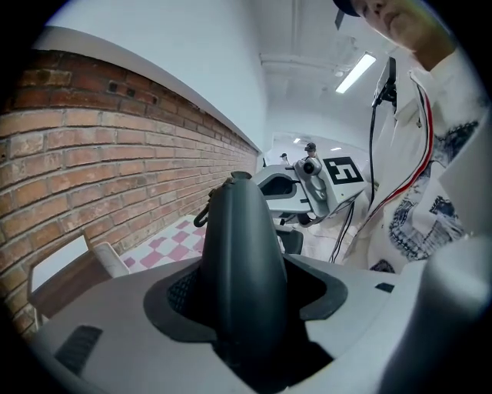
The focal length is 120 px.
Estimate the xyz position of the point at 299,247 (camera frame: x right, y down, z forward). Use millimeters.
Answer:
(440, 388, 856)

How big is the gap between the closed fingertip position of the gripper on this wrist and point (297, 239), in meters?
0.964

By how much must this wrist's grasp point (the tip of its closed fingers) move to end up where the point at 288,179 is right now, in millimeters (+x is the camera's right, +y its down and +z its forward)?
(62, -85, 69)

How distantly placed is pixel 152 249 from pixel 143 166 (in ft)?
1.162

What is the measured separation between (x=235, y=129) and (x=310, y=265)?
1224 mm

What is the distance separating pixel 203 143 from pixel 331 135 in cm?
361.9

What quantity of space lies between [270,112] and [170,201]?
127.86 inches

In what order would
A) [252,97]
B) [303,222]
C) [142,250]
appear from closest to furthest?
[303,222], [142,250], [252,97]

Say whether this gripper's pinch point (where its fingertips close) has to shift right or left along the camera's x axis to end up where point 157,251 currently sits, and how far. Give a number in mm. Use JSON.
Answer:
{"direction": "left", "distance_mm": 374}

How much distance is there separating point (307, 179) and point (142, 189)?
58.1 centimetres

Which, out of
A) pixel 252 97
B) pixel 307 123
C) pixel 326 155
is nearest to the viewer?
pixel 326 155

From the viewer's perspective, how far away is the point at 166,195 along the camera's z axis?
0.543m

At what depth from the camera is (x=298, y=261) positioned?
3.39 inches

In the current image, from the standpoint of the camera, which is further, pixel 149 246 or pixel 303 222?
pixel 149 246

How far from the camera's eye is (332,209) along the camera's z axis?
5.48 inches

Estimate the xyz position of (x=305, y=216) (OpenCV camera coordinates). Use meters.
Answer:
(0.101, 0.029, 0.181)

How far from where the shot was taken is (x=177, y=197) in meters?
0.620

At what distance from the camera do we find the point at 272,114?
2638mm

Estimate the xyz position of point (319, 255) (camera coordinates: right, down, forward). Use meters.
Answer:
(1.094, 0.830, 1.448)

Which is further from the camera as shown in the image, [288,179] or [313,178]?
[288,179]

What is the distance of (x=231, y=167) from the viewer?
4.489 feet

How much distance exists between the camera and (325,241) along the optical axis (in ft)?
5.897

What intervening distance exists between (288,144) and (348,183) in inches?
159.76

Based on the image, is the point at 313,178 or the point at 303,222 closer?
the point at 313,178

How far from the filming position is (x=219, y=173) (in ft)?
3.687

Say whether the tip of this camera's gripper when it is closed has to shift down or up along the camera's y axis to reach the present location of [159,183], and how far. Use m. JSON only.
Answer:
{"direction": "up", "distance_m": 0.131}

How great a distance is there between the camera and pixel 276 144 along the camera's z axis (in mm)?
3607
